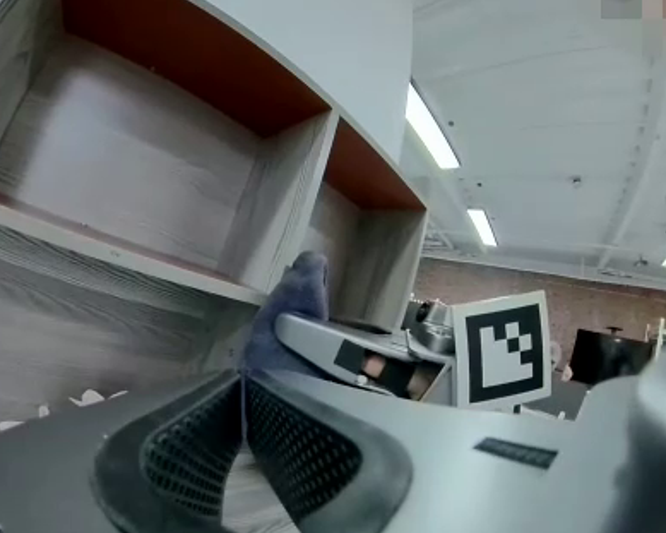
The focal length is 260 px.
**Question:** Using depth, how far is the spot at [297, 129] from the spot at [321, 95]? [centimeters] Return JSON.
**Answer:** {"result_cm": 5.9}

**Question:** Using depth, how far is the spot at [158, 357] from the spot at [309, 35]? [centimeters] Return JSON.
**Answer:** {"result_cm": 57.6}

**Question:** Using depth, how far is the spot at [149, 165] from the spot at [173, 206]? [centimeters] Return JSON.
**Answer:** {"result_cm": 5.7}

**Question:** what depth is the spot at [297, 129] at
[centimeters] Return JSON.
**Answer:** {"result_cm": 28.2}

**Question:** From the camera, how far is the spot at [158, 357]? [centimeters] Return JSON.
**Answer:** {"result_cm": 26.6}

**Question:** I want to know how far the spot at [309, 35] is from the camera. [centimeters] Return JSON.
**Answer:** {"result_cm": 36.8}

